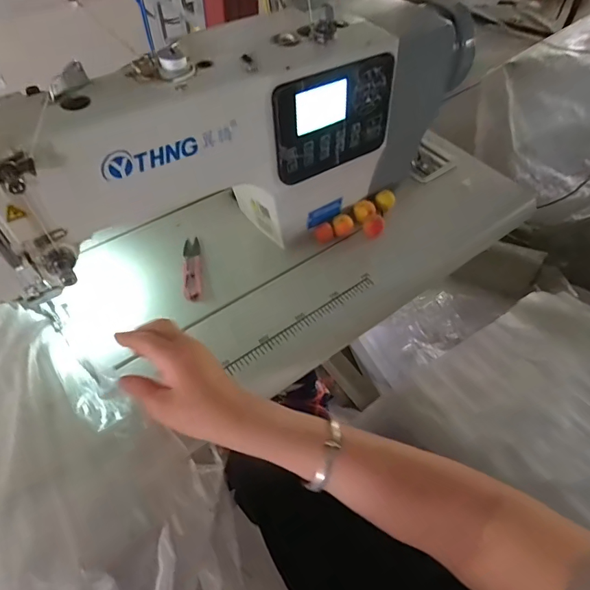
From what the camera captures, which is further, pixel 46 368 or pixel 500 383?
pixel 500 383

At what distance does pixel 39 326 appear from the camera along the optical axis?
461 mm

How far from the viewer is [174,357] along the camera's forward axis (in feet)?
1.20

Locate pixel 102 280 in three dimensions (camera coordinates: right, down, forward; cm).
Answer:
(-23.3, -1.7, 50.8)

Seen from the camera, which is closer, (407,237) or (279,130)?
(279,130)

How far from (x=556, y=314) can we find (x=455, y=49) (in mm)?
622

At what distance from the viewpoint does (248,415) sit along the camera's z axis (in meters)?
0.35

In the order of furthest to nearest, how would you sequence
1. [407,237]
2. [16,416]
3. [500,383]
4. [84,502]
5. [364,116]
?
[500,383] → [407,237] → [364,116] → [16,416] → [84,502]

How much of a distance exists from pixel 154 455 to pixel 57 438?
8.7 centimetres

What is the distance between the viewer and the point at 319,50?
0.40m

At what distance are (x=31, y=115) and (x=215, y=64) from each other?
0.512 ft

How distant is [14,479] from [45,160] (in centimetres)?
26.3

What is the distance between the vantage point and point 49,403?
1.301 feet

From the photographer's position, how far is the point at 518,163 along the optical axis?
4.777 feet

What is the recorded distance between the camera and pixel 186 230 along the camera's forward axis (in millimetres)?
555

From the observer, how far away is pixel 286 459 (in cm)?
34.7

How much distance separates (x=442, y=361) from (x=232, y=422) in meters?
0.55

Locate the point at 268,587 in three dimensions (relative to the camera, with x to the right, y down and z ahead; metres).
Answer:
(-0.033, 0.368, 0.528)

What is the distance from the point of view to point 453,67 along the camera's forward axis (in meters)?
0.50

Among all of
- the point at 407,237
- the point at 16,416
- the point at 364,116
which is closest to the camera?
the point at 16,416

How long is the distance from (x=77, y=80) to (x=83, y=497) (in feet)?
1.13

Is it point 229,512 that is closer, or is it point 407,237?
point 229,512

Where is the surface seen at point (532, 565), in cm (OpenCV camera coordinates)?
(15.1, 17.2, 26.7)
